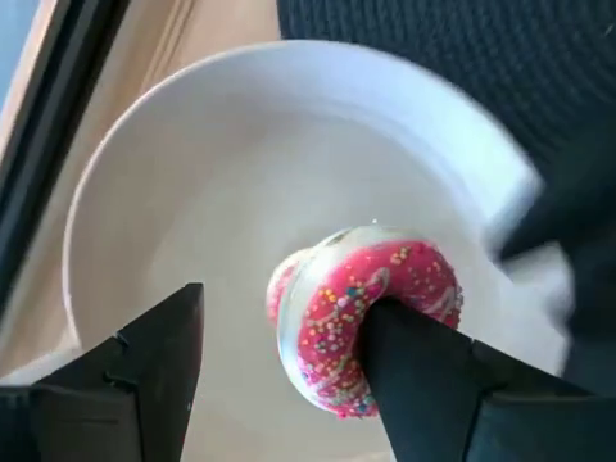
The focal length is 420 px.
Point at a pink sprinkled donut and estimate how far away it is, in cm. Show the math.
Pixel: (330, 326)
Endpoints: (290, 380), (422, 238)
Span in the image = √((422 - 290)² + (380 - 238)²) = 194 px
Real span ≈ 4.3 cm
Depth = focal length × real span / span in the image = 420 × 4.3 / 194 = 9.3 cm
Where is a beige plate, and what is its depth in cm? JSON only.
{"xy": [222, 181], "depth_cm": 17.9}
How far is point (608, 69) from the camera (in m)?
0.150
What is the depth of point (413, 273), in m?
0.087
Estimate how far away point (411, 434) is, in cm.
7.7
